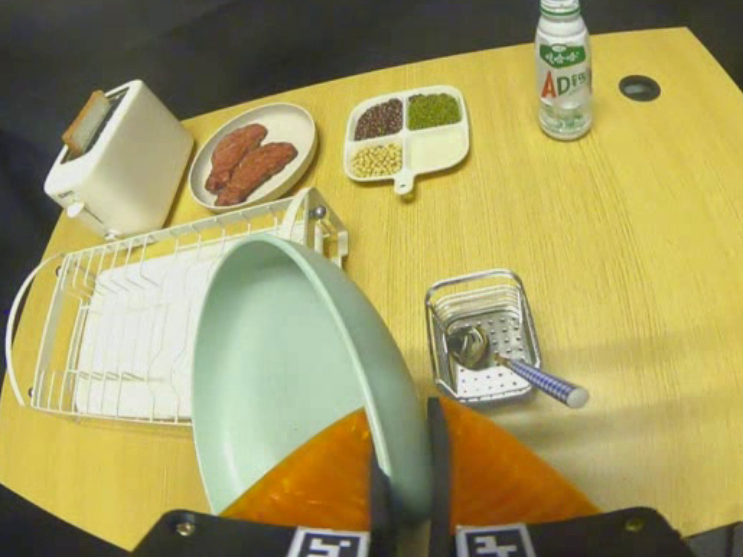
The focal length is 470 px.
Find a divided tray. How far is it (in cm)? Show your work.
Location: (406, 134)
Edges: (344, 156), (471, 128)
Apparent span = √((471 − 344)² + (156 − 128)²) = 130 px
Physical span ≈ 16.0 cm
Distance from the camera = focal length × physical span ÷ apparent span = 470 × 16.0 ÷ 130 = 57.8 cm
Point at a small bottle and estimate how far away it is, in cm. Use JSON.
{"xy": [563, 64], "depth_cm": 42.8}
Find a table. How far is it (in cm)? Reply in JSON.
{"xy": [704, 287], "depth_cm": 36.6}
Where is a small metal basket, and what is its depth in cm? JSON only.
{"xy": [481, 332], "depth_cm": 37.1}
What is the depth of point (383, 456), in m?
0.10
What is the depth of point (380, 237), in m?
0.50
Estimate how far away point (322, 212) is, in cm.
44.2
